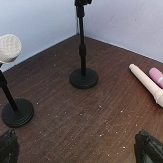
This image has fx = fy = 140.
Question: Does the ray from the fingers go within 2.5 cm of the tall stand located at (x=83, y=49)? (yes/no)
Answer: no

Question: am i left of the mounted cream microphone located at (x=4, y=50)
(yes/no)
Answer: no

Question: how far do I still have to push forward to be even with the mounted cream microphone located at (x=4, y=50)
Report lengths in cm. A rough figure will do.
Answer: approximately 13 cm

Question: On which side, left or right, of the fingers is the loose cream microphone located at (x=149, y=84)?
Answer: right

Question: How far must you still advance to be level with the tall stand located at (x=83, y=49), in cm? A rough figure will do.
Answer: approximately 37 cm

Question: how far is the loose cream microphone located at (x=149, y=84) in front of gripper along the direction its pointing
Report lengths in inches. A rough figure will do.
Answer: approximately 13 in

